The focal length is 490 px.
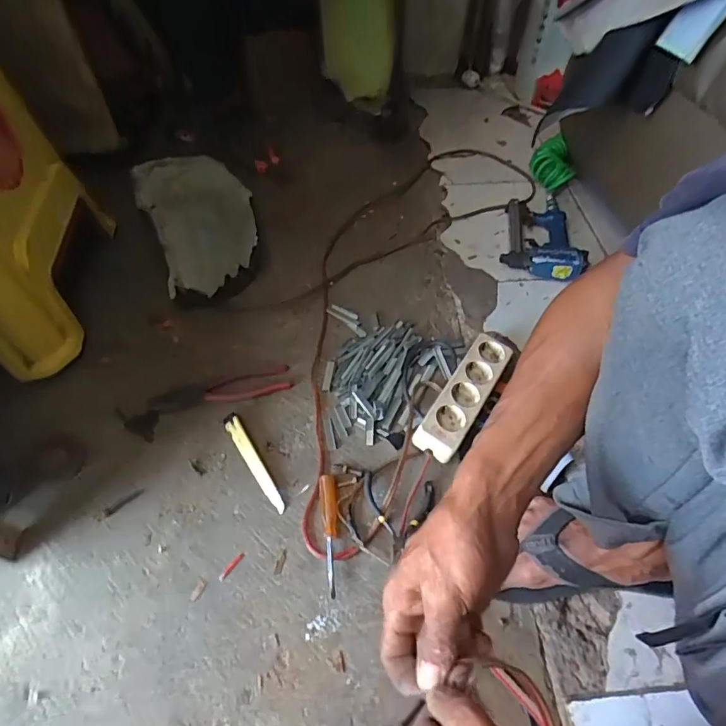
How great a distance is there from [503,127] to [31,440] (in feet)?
3.914

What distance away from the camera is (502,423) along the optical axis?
1.188 ft

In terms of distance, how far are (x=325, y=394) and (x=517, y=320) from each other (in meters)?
0.338

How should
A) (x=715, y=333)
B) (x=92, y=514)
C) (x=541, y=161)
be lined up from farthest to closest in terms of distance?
(x=541, y=161) → (x=92, y=514) → (x=715, y=333)

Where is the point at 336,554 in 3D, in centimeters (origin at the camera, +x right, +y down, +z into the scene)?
(-3.1, 22.3, 57.4)

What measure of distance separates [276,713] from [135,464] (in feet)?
1.113

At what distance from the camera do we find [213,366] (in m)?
0.730

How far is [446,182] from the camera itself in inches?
41.56

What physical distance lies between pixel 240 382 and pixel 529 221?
62.5cm

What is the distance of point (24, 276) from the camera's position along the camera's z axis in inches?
25.09

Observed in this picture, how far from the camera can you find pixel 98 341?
771 mm

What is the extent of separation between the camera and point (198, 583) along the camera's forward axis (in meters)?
0.559

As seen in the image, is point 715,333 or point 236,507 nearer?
point 715,333

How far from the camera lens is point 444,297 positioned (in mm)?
834

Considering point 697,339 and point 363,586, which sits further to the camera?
point 363,586

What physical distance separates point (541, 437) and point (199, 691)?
0.427 metres

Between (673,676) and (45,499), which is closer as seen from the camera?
(673,676)

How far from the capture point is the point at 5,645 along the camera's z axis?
0.520 metres

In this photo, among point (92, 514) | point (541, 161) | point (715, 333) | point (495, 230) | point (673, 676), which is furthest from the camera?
point (541, 161)

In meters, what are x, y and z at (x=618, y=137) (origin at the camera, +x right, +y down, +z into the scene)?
(0.417, -0.366, 0.801)

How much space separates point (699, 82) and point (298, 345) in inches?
25.60

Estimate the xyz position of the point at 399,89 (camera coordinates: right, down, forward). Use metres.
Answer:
(0.084, -0.625, 1.125)

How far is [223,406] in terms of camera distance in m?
0.690
